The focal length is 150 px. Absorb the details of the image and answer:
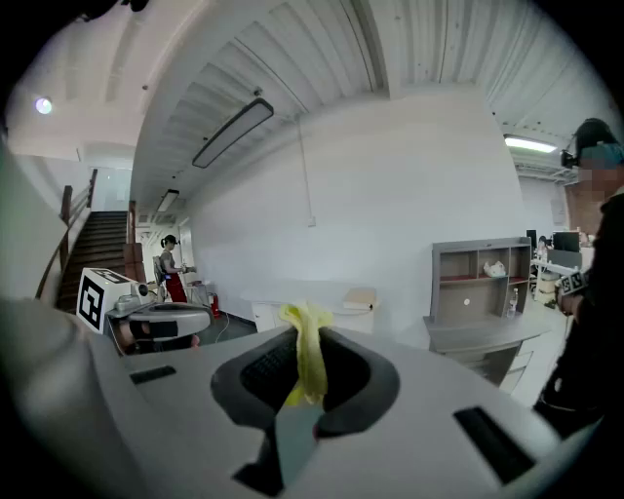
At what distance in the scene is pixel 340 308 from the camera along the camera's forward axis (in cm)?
76.3

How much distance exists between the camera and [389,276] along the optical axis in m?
1.109

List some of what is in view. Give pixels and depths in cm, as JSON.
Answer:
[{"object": "cloth", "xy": [307, 353], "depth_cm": 8.9}, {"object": "book", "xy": [361, 299], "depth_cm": 74.7}]

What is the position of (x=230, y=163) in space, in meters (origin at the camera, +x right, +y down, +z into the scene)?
(-1.200, -1.324, 1.846)

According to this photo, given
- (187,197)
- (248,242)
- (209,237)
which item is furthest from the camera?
(187,197)

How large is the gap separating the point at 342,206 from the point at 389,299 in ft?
2.939

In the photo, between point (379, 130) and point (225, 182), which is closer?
point (379, 130)

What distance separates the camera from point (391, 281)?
1105 mm

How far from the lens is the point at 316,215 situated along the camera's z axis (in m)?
1.342

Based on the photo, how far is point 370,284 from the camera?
118.2 cm

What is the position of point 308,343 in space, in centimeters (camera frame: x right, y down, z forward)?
(-0.2, 6.2, 9.0)

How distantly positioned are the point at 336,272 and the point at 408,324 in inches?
30.94

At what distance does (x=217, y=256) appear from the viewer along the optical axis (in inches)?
84.89

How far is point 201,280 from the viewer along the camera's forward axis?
2554 millimetres

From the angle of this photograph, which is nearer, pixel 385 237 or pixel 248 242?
pixel 385 237

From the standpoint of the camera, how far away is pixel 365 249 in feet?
3.872

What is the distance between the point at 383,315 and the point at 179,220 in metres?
4.513

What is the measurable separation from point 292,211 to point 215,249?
158.5 cm
